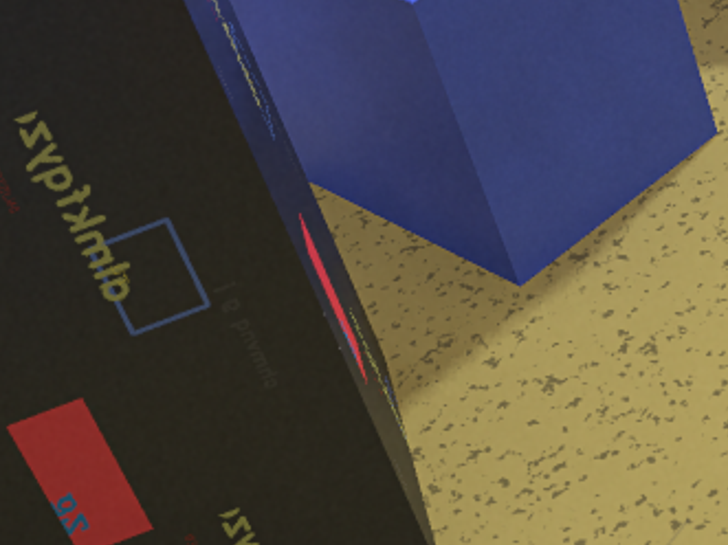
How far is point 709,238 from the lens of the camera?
42.9cm

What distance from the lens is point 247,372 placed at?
0.346m

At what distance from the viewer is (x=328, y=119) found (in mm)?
464

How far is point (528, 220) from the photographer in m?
0.433

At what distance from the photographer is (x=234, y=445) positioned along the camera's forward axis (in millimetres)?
353

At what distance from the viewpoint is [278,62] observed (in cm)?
46.7
